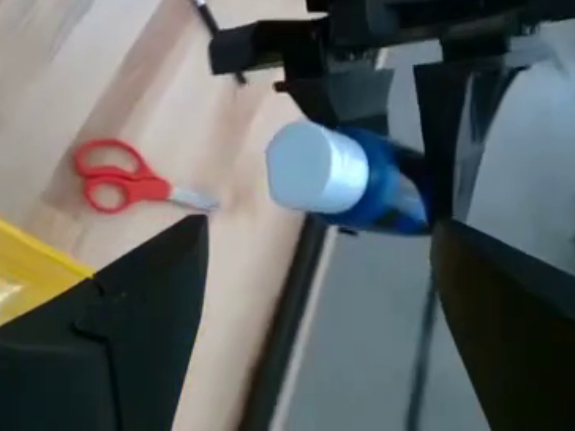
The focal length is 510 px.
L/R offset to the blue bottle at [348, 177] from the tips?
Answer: Right 1.2 cm
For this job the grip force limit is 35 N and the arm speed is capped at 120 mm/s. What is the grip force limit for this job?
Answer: 35 N
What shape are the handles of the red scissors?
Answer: They are rounded loops.
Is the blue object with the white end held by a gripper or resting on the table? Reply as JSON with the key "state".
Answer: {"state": "held by a gripper"}
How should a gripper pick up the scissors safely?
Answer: Grip them by the red handles and keep the blades pointed away from people.
